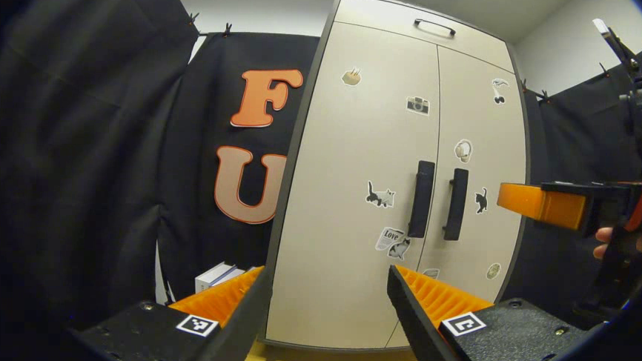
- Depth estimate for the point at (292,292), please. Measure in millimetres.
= 385
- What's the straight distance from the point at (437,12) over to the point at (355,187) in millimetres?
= 596
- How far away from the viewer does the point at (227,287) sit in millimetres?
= 114
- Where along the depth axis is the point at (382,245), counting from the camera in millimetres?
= 396
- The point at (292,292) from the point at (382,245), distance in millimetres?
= 188
